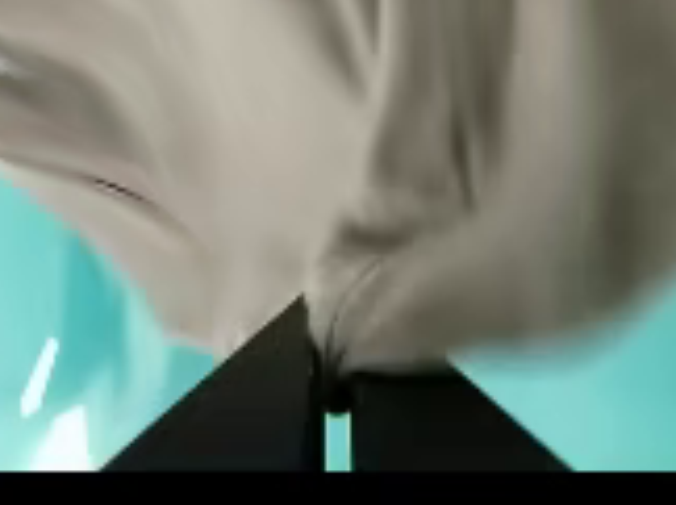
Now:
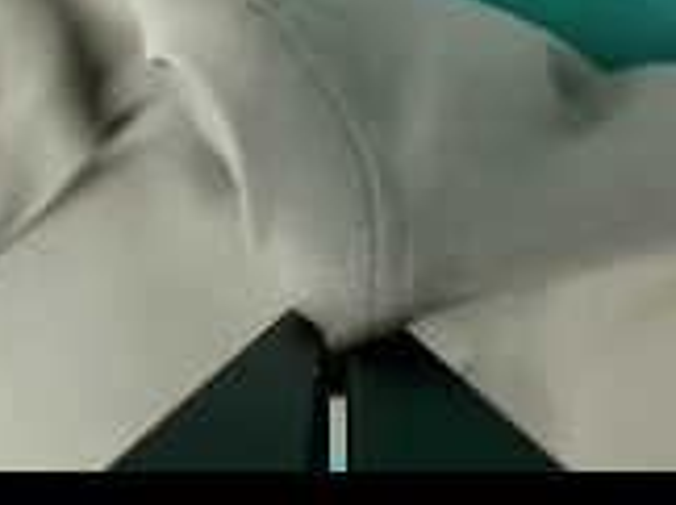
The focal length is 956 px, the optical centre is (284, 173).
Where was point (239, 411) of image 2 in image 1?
on the gripper
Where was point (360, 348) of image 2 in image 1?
on the gripper
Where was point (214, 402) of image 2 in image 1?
on the gripper
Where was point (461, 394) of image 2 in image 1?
on the gripper
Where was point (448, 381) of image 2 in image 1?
on the gripper
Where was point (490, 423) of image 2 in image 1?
on the gripper
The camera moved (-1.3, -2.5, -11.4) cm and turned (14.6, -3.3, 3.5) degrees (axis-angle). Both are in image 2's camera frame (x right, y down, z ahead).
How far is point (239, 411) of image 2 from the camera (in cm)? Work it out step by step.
Match in image 1: it moves with the camera, so can't triangulate
Depth ~ 11.7 cm
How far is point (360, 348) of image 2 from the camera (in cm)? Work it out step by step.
Match in image 1: it moves with the camera, so can't triangulate
Depth ~ 14.0 cm
